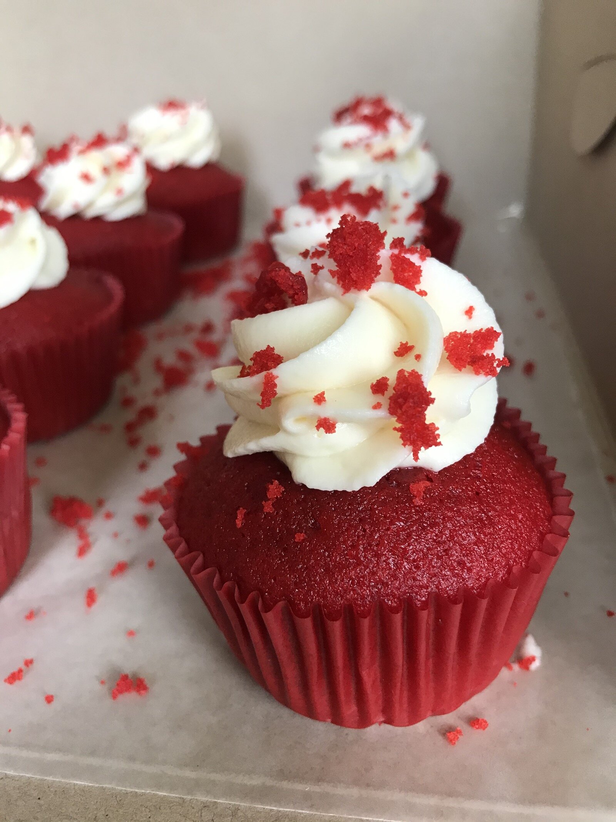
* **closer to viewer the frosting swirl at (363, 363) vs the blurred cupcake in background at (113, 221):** the frosting swirl
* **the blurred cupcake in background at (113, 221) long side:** 6 centimetres
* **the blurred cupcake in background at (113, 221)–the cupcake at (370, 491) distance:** 19 centimetres
